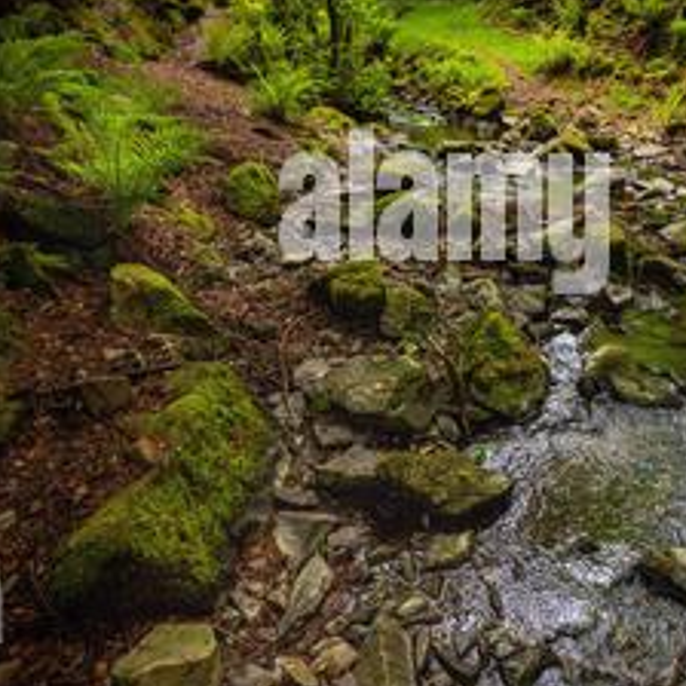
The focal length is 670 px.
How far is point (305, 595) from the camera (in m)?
2.341
